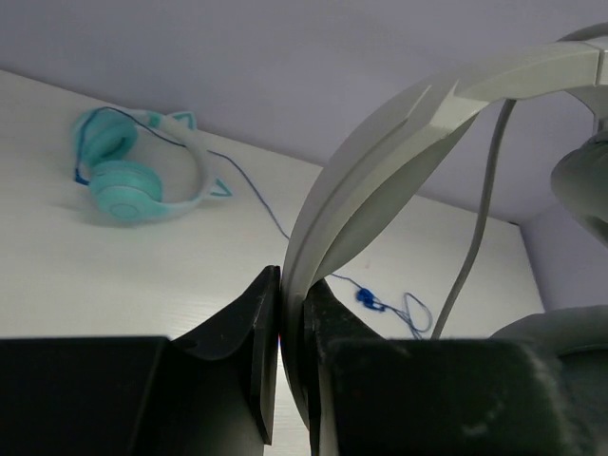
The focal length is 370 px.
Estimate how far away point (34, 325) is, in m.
0.412
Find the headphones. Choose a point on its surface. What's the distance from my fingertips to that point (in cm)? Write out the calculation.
Where the fingertips would meet: pixel (292, 273), depth ≈ 14.9 cm
Headphones: pixel (125, 189), depth ≈ 45.4 cm
Forward = object depth - fingertip depth = 45.4 - 14.9 = 30.5 cm
Right of the fingertips ≈ -21.6 cm
Down from the fingertips ≈ -7.0 cm
Distance = √(forward² + right² + down²) = √(30.5² + (-21.6)² + (-7.0)²) = 38.0 cm
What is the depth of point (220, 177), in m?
0.604
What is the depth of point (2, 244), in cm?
43.3
